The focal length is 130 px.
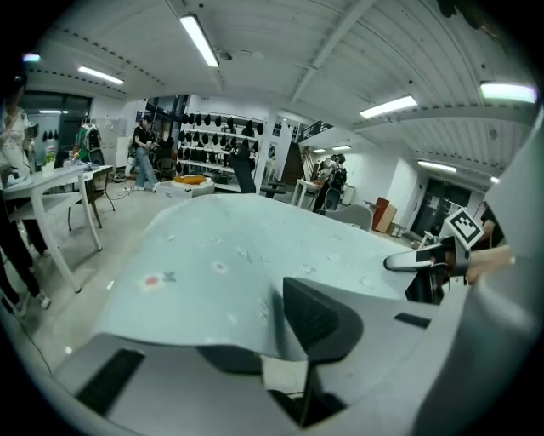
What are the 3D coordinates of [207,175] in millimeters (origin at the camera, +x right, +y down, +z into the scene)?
(-1666, -1069, 3058)

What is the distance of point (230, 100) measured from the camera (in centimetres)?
575.9

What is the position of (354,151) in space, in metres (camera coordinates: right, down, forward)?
(3.433, -2.710, 4.402)

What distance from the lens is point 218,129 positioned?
8.220 feet

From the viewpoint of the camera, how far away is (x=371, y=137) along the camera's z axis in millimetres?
3103

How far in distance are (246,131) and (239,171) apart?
2.034 metres

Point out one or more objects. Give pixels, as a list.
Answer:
- cloth (229,248)

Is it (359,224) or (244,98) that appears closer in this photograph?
(359,224)

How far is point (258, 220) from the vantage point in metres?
0.381

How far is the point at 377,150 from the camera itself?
10.938 feet

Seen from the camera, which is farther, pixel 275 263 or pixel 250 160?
pixel 250 160

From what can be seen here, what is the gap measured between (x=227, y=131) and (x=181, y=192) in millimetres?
1810

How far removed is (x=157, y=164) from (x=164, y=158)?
0.259 meters

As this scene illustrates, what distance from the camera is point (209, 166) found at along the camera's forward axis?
2.785 metres

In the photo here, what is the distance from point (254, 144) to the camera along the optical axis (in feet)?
8.777

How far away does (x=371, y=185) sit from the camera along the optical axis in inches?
143.07

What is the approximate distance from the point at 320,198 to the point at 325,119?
247.6cm

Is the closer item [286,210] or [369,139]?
[286,210]
